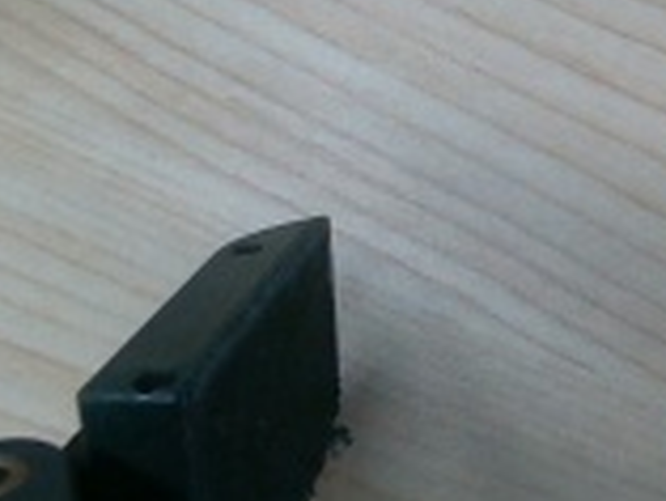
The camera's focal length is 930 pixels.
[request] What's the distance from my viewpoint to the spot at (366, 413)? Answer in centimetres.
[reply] 10.7 centimetres or so.
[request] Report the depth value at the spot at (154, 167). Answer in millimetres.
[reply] It's 130 millimetres away.
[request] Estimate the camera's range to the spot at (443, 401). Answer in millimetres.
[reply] 106 millimetres.
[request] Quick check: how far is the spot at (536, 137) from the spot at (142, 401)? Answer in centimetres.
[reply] They're about 7.1 centimetres apart.
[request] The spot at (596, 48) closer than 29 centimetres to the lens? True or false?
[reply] true
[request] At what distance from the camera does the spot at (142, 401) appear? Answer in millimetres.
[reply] Its depth is about 67 millimetres.
